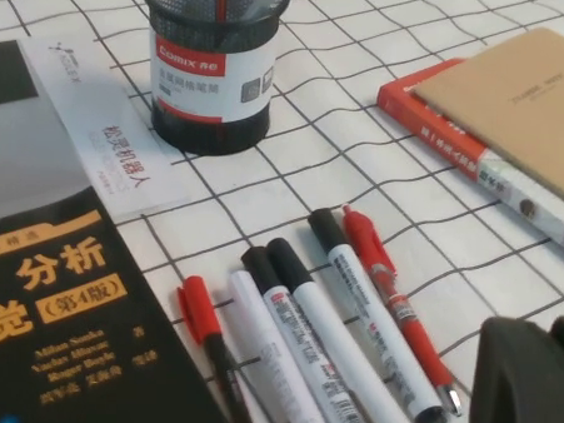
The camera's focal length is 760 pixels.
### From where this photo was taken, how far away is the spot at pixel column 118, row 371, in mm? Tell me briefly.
The spot at pixel column 118, row 371 lies at roughly 314 millimetres from the camera.

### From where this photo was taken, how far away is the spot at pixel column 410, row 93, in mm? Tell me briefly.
The spot at pixel column 410, row 93 lies at roughly 511 millimetres from the camera.

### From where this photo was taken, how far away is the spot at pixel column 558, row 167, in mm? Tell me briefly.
The spot at pixel column 558, row 167 lies at roughly 456 millimetres from the camera.

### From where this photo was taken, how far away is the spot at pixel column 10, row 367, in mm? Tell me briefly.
The spot at pixel column 10, row 367 lies at roughly 310 millimetres from the camera.

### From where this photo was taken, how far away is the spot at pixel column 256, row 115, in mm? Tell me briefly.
The spot at pixel column 256, row 115 lies at roughly 461 millimetres from the camera.

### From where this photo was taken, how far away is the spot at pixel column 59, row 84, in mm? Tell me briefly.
The spot at pixel column 59, row 84 lies at roughly 488 millimetres from the camera.

